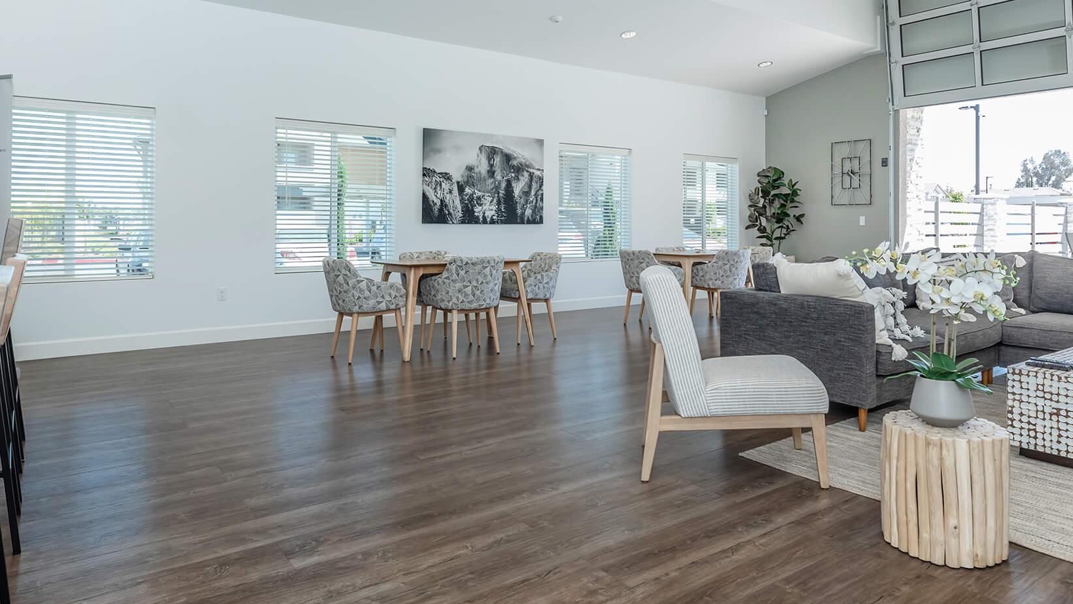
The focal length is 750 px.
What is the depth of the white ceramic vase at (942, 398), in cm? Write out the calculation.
Endpoints: (909, 404), (973, 404)
True size ≈ 21.0 cm
Apparent size = 973 − 909 = 64 px
Depth = focal length × true size / apparent size = 750 × 21.0 / 64 = 246.1 cm
